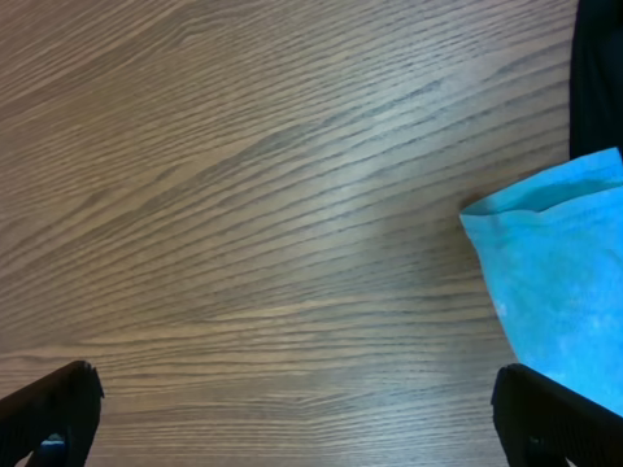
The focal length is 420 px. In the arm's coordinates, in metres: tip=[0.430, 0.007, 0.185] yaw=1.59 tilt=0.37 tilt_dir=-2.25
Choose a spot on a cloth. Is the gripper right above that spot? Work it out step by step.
Cloth: at (549, 228)
Spot straight below the gripper: (381, 230)
Offset right in the image ≈ 0.094 m
Offset up in the image ≈ 0.009 m
Image right, in the arm's axes = (cos(yaw), sin(yaw)) = (cos(1.59), sin(1.59)) = (-0.019, 1.000)
Image up, in the arm's axes = (-sin(yaw), cos(yaw)) = (-1.000, -0.019)
Move = offset right × image right + offset up × image up = 0.094 × (-0.019, 1.000) + 0.009 × (-1.000, -0.019) = (-0.011, 0.094) m
Goal = tip + move = (0.430, 0.007) + (-0.011, 0.094) = (0.419, 0.101) m
Distance to move = √((-0.011)² + 0.094²) = 0.095 m
Lined up (within 0.02 m)? 0.095 ≥ 0.02, so no
